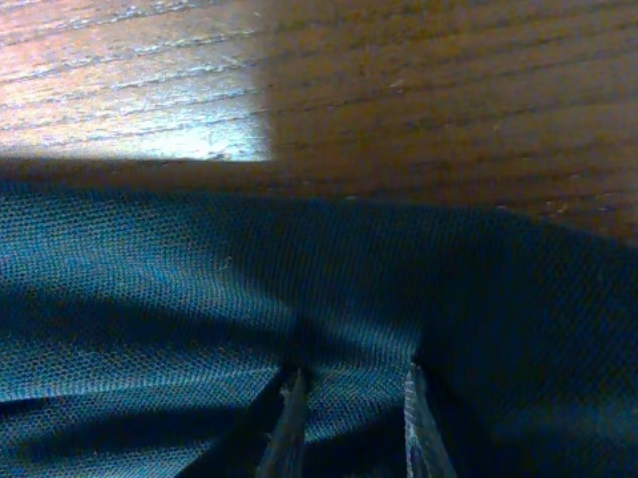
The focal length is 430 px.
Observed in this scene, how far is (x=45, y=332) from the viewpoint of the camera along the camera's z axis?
0.093 m

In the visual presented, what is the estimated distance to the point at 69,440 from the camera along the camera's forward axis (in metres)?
0.107

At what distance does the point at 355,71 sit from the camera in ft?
0.230

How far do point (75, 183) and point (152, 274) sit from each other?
0.022 meters

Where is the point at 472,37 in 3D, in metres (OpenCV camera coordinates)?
(0.024, -0.032, 0.065)

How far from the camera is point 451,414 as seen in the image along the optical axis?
6.8 centimetres

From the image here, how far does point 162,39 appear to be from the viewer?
0.071m

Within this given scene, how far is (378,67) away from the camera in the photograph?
2.72 inches

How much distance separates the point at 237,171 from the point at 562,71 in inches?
2.29

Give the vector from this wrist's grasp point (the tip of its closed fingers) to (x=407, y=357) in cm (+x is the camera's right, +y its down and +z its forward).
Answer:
(1.0, -1.0, -0.9)

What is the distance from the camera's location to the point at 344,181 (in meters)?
0.080

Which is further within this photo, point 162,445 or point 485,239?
point 162,445

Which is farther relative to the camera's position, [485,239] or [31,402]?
[31,402]

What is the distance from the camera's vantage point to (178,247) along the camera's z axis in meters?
0.081

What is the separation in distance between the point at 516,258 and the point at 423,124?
28 mm

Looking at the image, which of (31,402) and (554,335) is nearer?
(554,335)

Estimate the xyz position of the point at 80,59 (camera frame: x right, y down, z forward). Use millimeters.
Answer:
(-40, -30, 75)

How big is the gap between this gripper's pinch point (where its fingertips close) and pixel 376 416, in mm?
7

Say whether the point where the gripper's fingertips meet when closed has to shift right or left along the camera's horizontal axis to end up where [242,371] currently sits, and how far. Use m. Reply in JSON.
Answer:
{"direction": "left", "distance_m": 0.024}

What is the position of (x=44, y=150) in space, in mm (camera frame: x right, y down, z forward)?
(-51, -16, 84)

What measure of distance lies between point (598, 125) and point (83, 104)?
3.51 inches

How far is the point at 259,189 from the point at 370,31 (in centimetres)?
3.4

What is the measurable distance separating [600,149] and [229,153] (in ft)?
0.215

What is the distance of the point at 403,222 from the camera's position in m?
0.077
